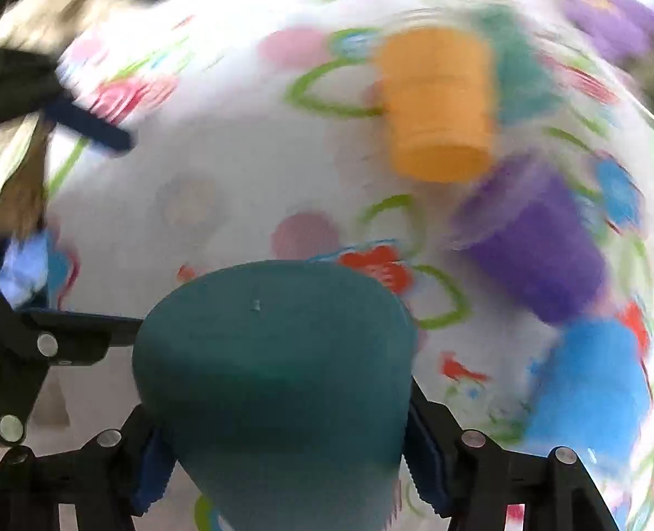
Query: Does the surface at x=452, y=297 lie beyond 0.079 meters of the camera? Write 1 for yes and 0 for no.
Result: 1
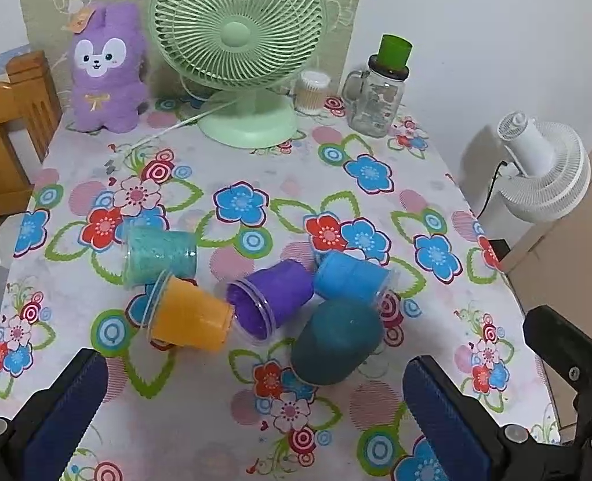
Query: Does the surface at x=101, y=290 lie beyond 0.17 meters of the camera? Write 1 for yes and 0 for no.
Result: 1
